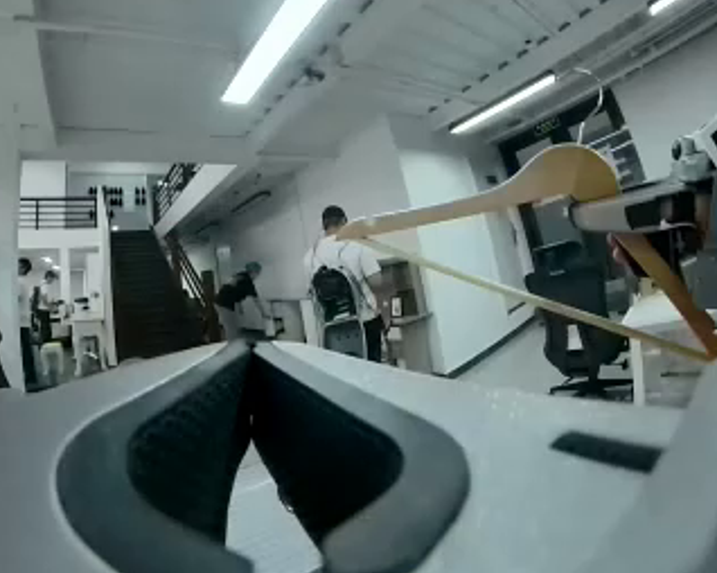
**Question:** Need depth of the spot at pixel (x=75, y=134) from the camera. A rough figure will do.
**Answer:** 202 centimetres

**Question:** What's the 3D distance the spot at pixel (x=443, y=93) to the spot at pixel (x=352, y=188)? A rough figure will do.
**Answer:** 142 centimetres

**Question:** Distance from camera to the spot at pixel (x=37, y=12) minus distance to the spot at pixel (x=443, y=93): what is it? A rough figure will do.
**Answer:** -238 centimetres

